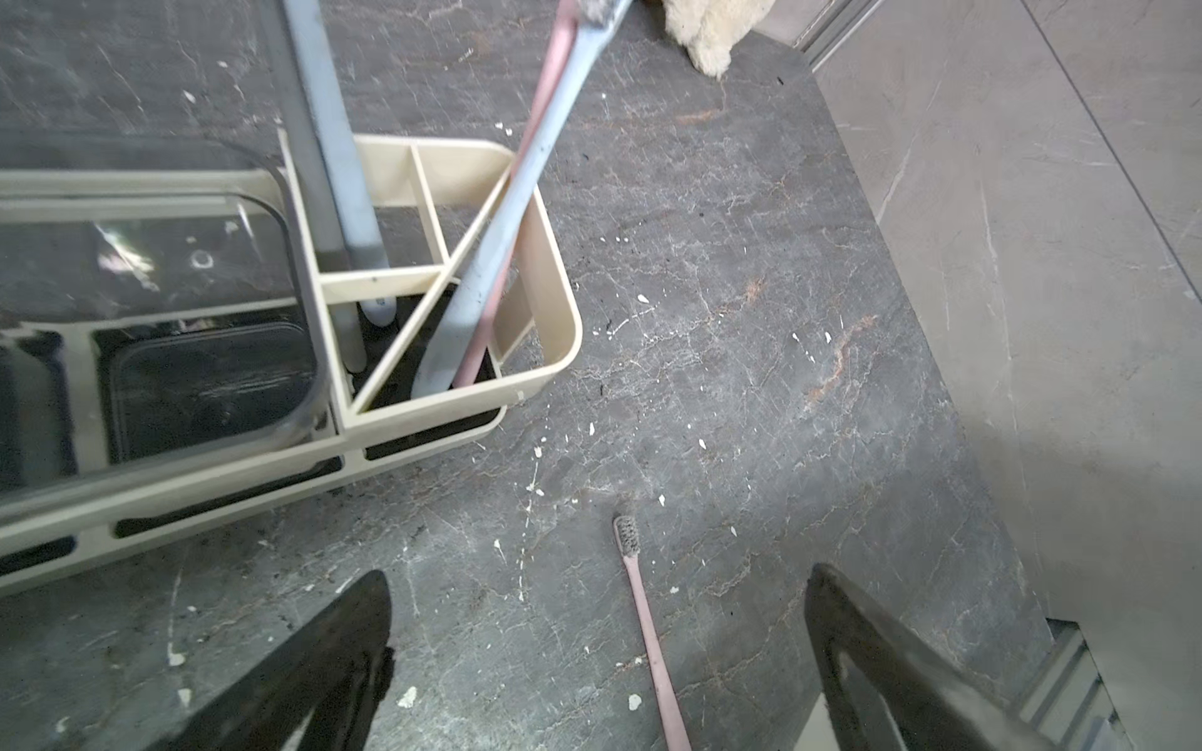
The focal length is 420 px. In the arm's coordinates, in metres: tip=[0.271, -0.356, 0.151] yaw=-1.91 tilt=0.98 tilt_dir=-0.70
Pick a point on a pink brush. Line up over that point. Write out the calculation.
Pink brush: pixel (482, 330)
Going straight down, the gripper lands at: (469, 577)
Gap right in the picture ≈ -0.020 m (measured in the arm's xy plane; from this camera angle, the point appears right of the landing spot)
Gap up in the picture ≈ 0.093 m
Picture right, in the arm's axes = (cos(yaw), sin(yaw)) = (cos(-1.91), sin(-1.91)) = (-0.333, -0.943)
Picture up, in the arm's axes = (-sin(yaw), cos(yaw)) = (0.943, -0.333)
Move = gap right × picture right + gap up × picture up = -0.020 × (-0.333, -0.943) + 0.093 × (0.943, -0.333) = (0.094, -0.012) m
Goal = tip + move = (0.271, -0.356) + (0.094, -0.012) = (0.365, -0.368) m
Distance to move = √(0.094² + (-0.012)²) = 0.095 m
Lined up already (within 0.02 m)? 0.095 ≥ 0.02, so no
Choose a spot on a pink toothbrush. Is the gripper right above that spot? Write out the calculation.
Pink toothbrush: pixel (623, 522)
Going straight down, the gripper lands at: (469, 577)
Gap right in the picture ≈ 0.087 m
Gap up in the picture ≈ 0.027 m
Picture right, in the arm's axes = (cos(yaw), sin(yaw)) = (cos(-1.91), sin(-1.91)) = (-0.333, -0.943)
Picture up, in the arm's axes = (-sin(yaw), cos(yaw)) = (0.943, -0.333)
Move = gap right × picture right + gap up × picture up = 0.087 × (-0.333, -0.943) + 0.027 × (0.943, -0.333) = (-0.004, -0.091) m
Goal = tip + move = (0.271, -0.356) + (-0.004, -0.091) = (0.267, -0.447) m
Distance to move = √((-0.004)² + (-0.091)²) = 0.091 m
Lined up (within 0.02 m)? 0.091 ≥ 0.02, so no
